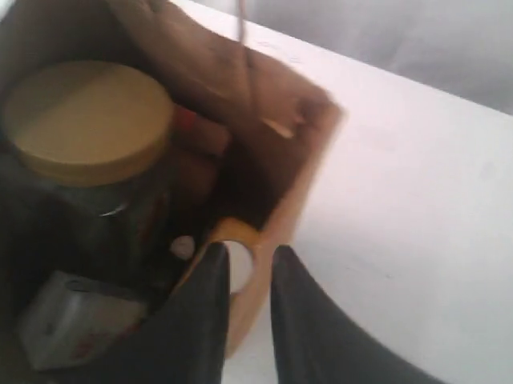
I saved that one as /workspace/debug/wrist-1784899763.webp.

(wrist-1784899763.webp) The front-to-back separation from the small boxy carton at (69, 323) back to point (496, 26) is 27.7cm.
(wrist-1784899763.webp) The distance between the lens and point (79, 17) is 24.4cm.
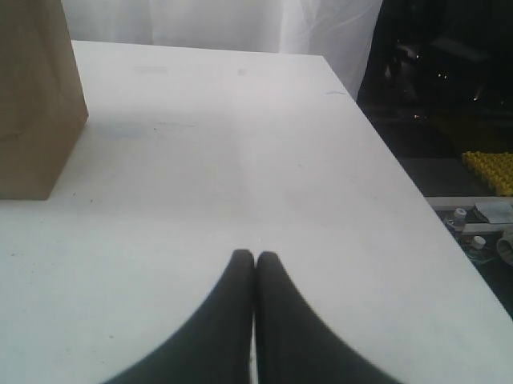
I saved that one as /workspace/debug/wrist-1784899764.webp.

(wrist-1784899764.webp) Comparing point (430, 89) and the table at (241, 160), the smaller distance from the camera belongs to the table at (241, 160).
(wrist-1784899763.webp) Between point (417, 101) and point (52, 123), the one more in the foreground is point (52, 123).
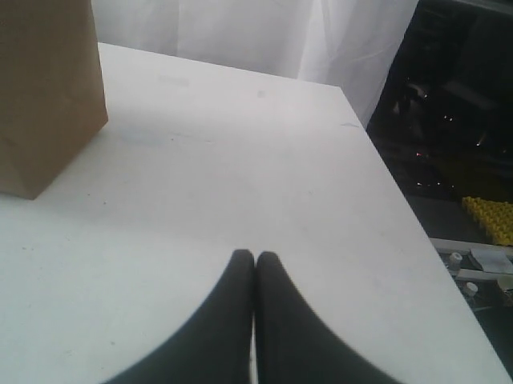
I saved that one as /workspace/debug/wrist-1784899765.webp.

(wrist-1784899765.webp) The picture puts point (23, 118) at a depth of 30.7cm.
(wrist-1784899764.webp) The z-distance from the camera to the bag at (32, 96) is 32.6cm.
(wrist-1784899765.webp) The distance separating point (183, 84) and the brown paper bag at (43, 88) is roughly 32.3cm.
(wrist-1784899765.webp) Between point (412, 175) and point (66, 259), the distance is 176.5cm.
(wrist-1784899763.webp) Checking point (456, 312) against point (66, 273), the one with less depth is point (66, 273).
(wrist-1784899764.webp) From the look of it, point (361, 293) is 31.0cm from the camera.
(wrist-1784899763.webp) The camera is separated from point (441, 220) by 45.8cm.
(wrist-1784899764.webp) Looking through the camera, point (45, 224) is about 33.5cm away.
